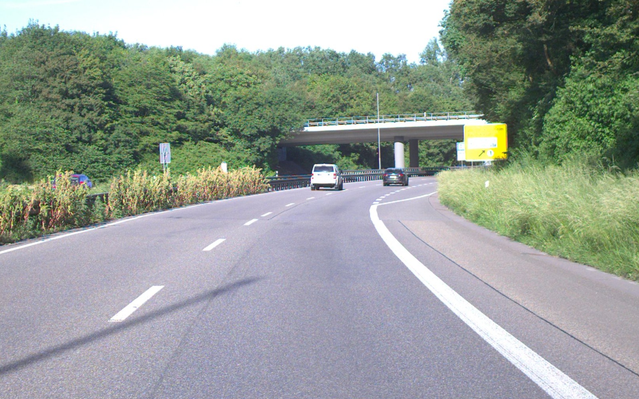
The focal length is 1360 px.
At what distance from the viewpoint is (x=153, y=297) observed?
1613 centimetres

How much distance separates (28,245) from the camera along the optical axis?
84.3 feet

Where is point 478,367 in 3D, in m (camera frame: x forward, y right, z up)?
(10.67, 1.24, -1.30)

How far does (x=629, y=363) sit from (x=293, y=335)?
3.22 metres

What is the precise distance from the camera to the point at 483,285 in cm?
1785

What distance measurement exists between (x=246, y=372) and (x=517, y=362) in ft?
7.40

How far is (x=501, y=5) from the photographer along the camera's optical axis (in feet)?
190

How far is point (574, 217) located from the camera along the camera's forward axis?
81.8 ft

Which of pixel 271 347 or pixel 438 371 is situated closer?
pixel 438 371

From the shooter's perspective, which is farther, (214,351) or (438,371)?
(214,351)

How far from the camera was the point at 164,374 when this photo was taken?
1015 cm

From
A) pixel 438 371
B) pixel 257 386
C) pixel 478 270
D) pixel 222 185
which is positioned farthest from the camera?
pixel 222 185

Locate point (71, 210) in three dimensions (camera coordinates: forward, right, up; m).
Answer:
(32.54, -5.94, -0.26)

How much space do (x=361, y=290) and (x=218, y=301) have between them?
2288mm

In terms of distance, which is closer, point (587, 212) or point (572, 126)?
point (587, 212)

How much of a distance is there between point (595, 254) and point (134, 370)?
1377 cm

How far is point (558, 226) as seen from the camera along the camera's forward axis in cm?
2674

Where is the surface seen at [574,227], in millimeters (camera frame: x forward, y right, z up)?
(25182, 4695, -509)

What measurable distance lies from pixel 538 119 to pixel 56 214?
39.7 m

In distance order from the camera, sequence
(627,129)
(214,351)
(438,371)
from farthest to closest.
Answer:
(627,129) → (214,351) → (438,371)

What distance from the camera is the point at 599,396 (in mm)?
9331

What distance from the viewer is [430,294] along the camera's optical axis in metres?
16.8

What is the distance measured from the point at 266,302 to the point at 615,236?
25.5 ft
